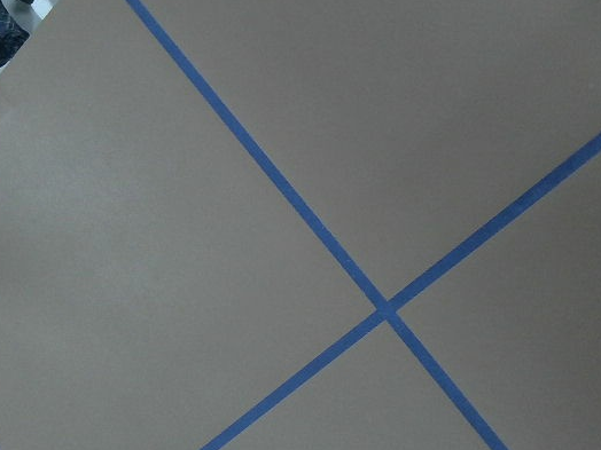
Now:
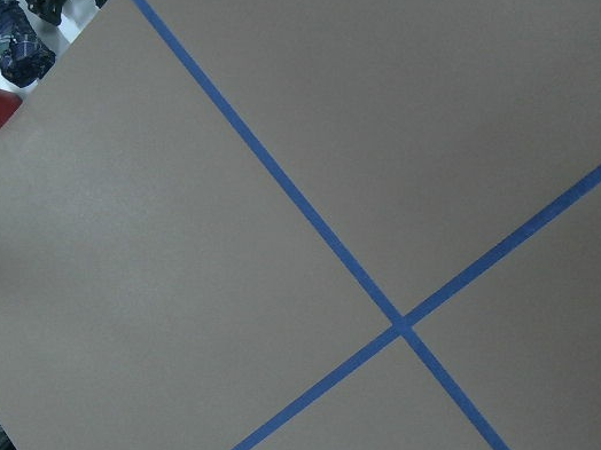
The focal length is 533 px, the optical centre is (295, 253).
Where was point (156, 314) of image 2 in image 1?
[134, 301]
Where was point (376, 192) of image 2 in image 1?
[360, 173]
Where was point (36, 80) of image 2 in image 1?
[8, 61]
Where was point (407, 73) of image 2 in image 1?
[391, 48]
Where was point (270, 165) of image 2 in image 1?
[249, 145]
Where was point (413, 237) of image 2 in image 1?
[398, 219]
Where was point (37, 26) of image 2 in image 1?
[9, 5]
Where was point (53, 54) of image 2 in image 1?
[26, 34]
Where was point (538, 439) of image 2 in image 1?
[526, 424]
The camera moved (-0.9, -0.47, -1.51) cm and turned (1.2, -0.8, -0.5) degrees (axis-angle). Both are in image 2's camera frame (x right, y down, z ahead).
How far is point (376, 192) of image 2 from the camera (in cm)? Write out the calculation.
In image 1: (360, 173)
Lens distortion: small
With the camera's turn undone = (360, 173) rotated by (-1.2, 0.8, 0.5) degrees = (368, 185)
Disparity in x = 368 - 376 = -8 px, too small to triangulate
Depth by eye ≈ 42.6 cm
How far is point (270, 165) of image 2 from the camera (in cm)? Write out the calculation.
In image 1: (249, 145)
Lens distortion: small
With the camera's turn undone = (249, 145) rotated by (-1.2, 0.8, 0.5) degrees = (258, 156)
Disparity in x = 258 - 270 = -12 px
Pixels from centre = 258 - 295 = -37 px
Depth = (focal length × move right - pixels from centre × move ahead) / disparity = (533 × (-0.9) - (-37) × (-1.51)) / (-12) = (-479.7 - 55.87) / (-12) = -535.57 / (-12) = 44.6 cm
